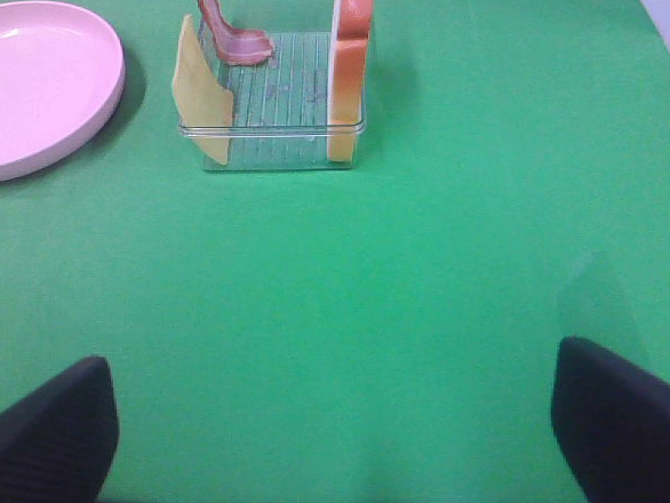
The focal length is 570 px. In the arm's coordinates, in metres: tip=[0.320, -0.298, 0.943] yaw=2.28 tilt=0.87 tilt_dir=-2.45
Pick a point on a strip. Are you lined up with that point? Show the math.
Strip: pixel (239, 47)
Going straight down, the gripper lands at: (308, 490)
Error right in the image ≈ -0.062 m
Error up in the image ≈ 0.364 m
Image right, in the arm's axes = (cos(yaw), sin(yaw)) = (cos(2.28), sin(2.28)) = (-0.651, 0.759)
Image up, in the arm's axes = (-sin(yaw), cos(yaw)) = (-0.759, -0.651)
Move = error right × image right + error up × image up = -0.062 × (-0.651, 0.759) + 0.364 × (-0.759, -0.651) = (-0.236, -0.284) m
Goal = tip + move = (0.320, -0.298) + (-0.236, -0.284) = (0.084, -0.582) m
Distance to move = √((-0.236)² + (-0.284)²) = 0.369 m
Lined up (within 0.02 m)? 0.369 ≥ 0.02, so no
